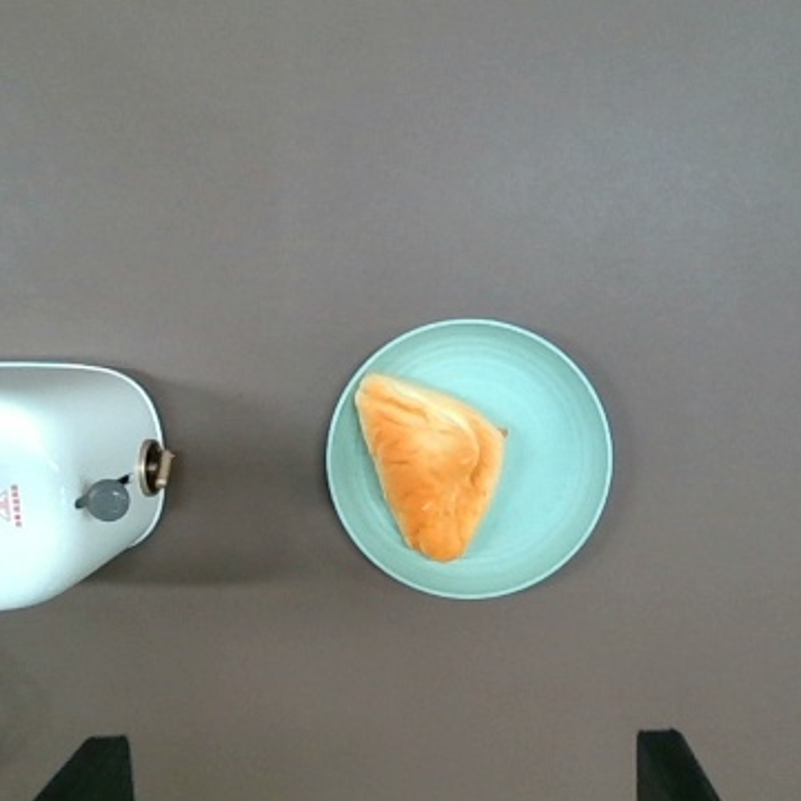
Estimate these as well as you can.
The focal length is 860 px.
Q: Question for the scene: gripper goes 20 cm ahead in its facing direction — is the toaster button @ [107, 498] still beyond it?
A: Yes
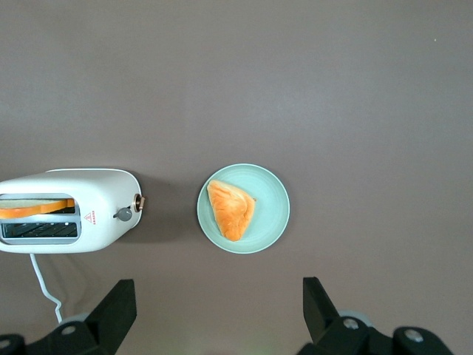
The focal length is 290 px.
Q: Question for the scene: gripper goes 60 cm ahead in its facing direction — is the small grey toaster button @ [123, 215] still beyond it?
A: No
